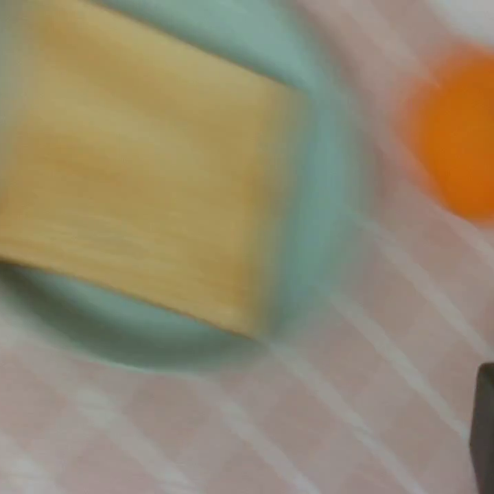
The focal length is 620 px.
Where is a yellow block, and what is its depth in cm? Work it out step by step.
Pixel: (127, 201)
Edges: (5, 118), (282, 203)
Size in the image = √((282 − 5)² + (203 − 118)²) = 290 px
Actual size ≈ 12.6 cm
Distance = focal length × actual size ÷ size in the image = 620 × 12.6 ÷ 290 = 26.9 cm
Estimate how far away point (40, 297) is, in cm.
26.3
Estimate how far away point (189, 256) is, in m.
0.28
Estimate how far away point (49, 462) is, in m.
0.27
